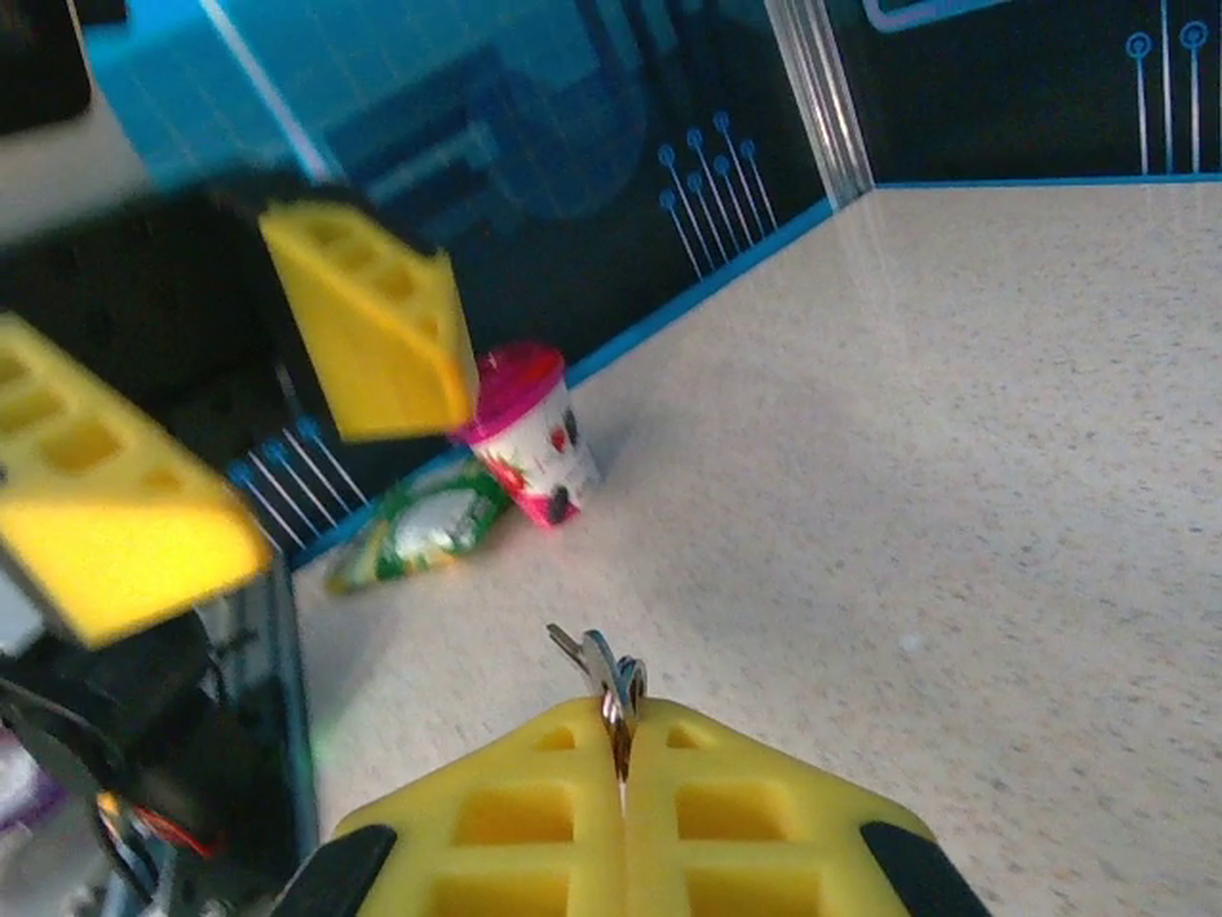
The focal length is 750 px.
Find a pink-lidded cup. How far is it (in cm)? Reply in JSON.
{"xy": [524, 434], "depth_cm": 48.4}
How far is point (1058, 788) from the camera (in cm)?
25.3
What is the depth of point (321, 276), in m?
0.156
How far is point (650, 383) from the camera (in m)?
0.657
